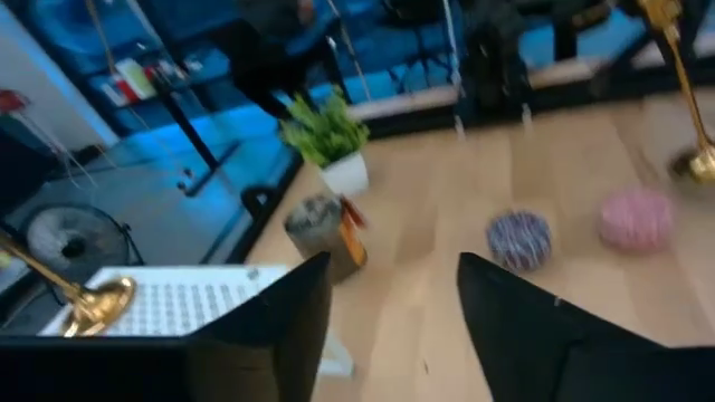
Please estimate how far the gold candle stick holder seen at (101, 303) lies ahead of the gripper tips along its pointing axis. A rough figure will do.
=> Estimated 16 cm.
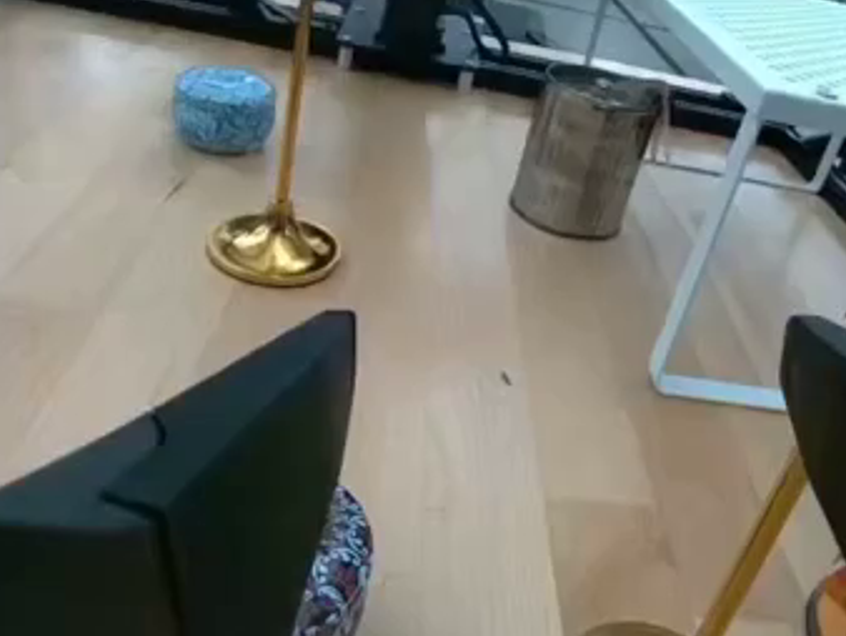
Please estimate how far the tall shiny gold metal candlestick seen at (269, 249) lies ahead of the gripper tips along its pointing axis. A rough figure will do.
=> Estimated 27 cm.
